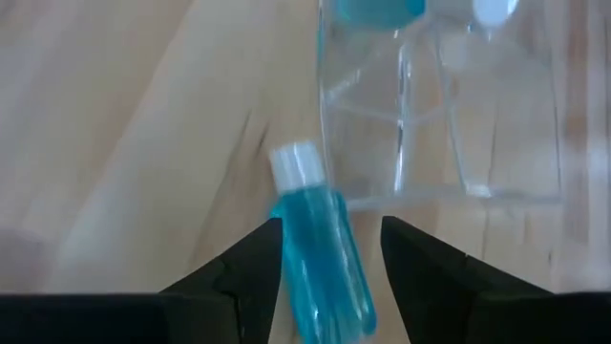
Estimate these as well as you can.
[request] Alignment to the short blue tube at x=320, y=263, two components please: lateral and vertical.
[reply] 0.5 cm left, then 2.8 cm down
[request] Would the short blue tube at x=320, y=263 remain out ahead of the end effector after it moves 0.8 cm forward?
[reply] yes
